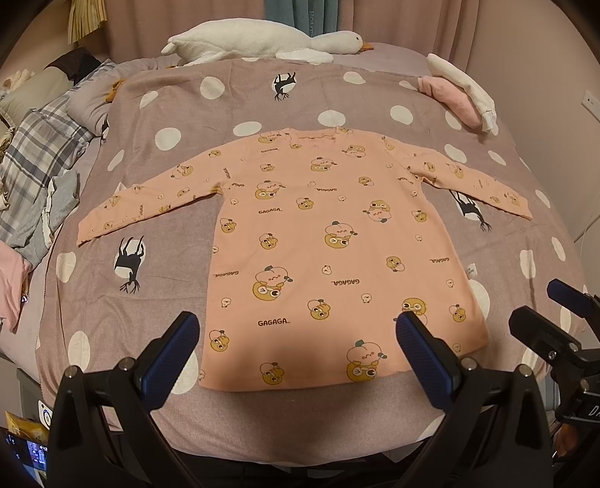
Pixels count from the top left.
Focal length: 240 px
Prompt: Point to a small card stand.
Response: Not in view

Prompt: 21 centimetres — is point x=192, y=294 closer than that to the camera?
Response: No

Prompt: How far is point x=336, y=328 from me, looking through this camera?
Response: 24.8 centimetres

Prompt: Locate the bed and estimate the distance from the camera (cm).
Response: x=261, y=424, 18.8 centimetres

